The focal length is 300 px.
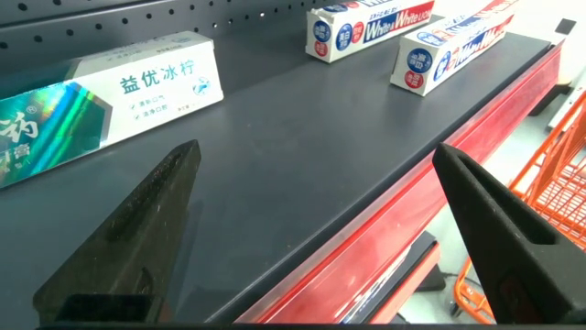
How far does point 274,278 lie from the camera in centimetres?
14.8

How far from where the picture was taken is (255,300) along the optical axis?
5.73 inches
